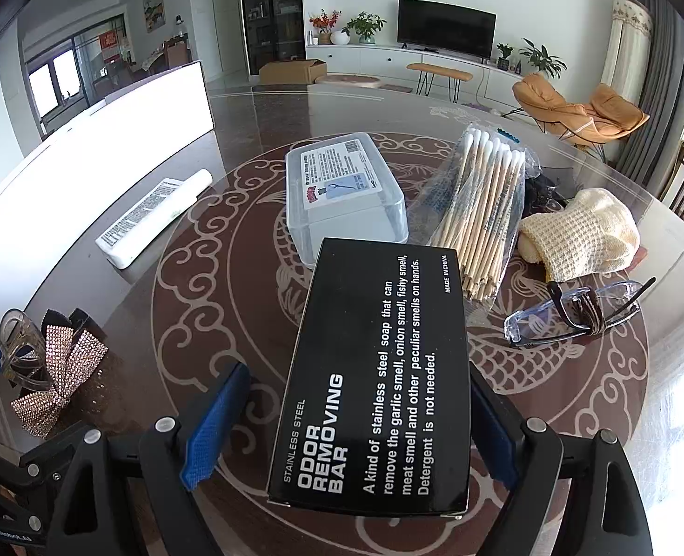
### how far away is point [351, 164] from the camera in this shot
Give it in mm. Leave out the unit.
147

### What's the distance to point [214, 513] from the camera position? Give it in mm. Leave out the unit.
75

### Which of point [530, 91] and point [553, 336] is at the greater distance from the camera?
point [530, 91]

### Say the depth of point [270, 112]. Give it in mm. Leave out the unit.
326

### depth from camera for point [145, 373]
Give it in mm. Leave out the unit.
113

